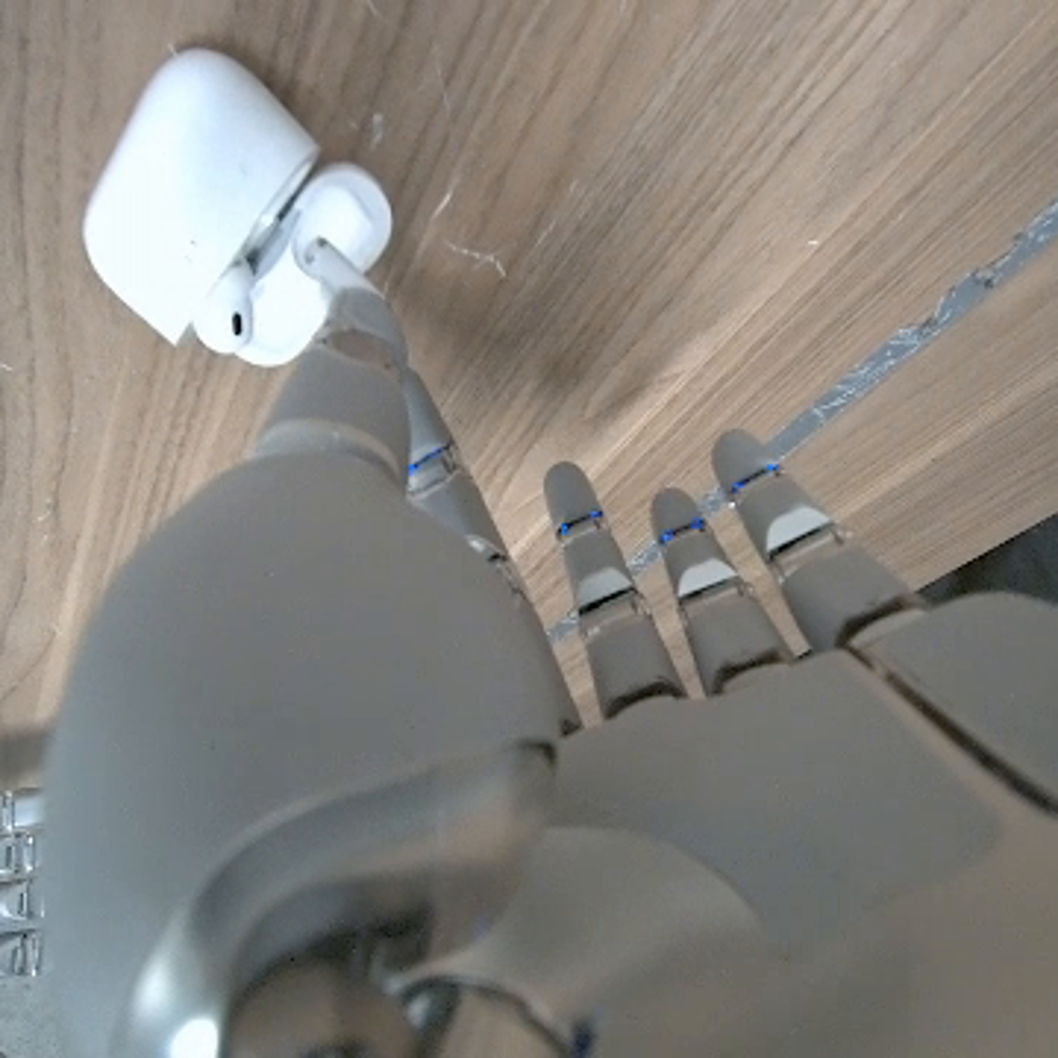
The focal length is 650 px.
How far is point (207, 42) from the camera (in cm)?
13.6
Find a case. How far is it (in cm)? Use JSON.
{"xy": [195, 201], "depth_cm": 14.2}
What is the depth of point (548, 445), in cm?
26.3
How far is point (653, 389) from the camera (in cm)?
25.0
